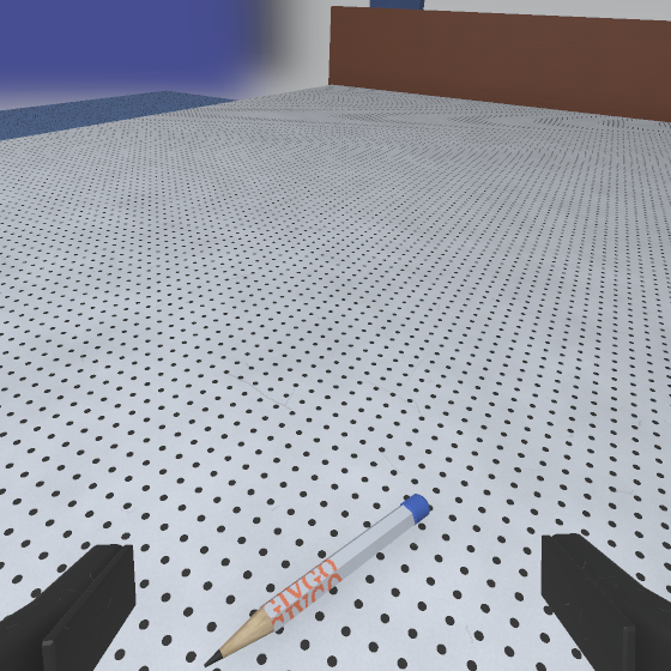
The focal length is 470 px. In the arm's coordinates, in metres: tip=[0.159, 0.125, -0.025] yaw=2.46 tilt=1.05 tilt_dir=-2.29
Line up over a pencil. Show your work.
Pencil: at (325, 576)
Spot straight below the gripper: (332, 637)
Offset right in the picture ≈ -0.002 m
Offset up in the picture ≈ 0.014 m
Picture right, in the arm's axes = (cos(yaw), sin(yaw)) = (cos(2.46), sin(2.46)) = (-0.777, 0.630)
Picture up, in the arm's axes = (-sin(yaw), cos(yaw)) = (-0.630, -0.777)
Move = offset right * picture right + offset up * picture up = -0.002 * (-0.777, 0.630) + 0.014 * (-0.630, -0.777) = (-0.007, -0.012) m
Goal = tip + move = (0.159, 0.125) + (-0.007, -0.012) = (0.152, 0.113) m
Length of the move = sqrt((-0.007)^2 + (-0.012)^2) = 0.014 m
Lined up to begin with (within 0.02 m)? 0.014 < 0.02, so yes
